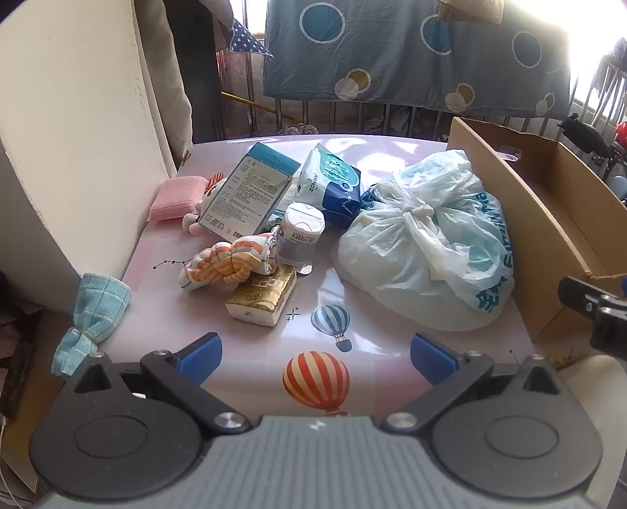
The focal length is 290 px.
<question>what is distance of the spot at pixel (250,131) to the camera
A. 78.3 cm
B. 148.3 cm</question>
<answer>B.</answer>
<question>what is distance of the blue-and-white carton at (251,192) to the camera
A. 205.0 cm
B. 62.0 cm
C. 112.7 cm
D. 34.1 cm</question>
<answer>D.</answer>
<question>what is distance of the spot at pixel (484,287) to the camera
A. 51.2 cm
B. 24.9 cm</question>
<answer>B.</answer>
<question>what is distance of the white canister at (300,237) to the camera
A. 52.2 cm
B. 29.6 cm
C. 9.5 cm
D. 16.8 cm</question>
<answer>B.</answer>
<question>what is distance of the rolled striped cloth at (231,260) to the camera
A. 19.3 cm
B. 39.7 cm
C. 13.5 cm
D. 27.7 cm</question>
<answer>D.</answer>
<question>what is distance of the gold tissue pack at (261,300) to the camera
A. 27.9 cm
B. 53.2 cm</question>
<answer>A.</answer>
